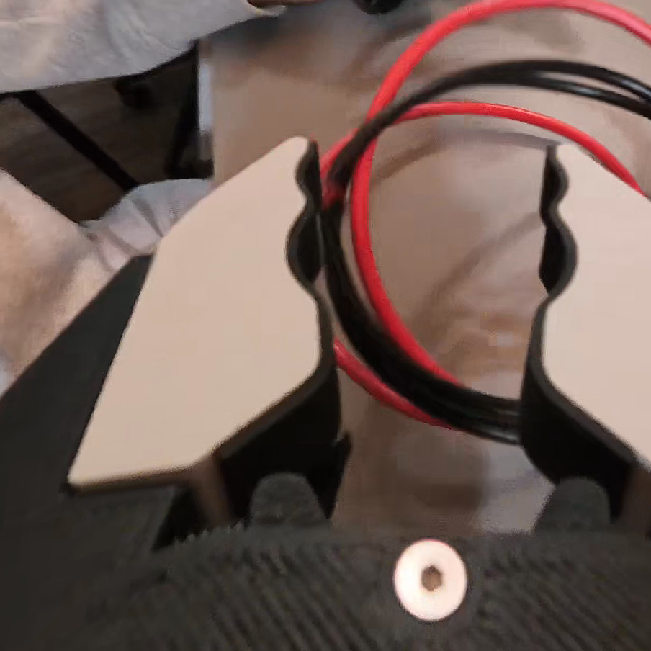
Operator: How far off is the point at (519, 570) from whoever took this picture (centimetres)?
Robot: 5.6 cm from the camera.
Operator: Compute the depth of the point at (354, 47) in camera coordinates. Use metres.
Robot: That's 0.319 m.
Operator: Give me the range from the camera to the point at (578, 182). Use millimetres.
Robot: About 102 mm.
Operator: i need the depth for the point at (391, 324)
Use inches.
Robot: Estimated at 8.5 in.
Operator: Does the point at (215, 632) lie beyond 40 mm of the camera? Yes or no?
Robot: yes
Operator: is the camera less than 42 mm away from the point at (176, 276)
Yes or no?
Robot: no
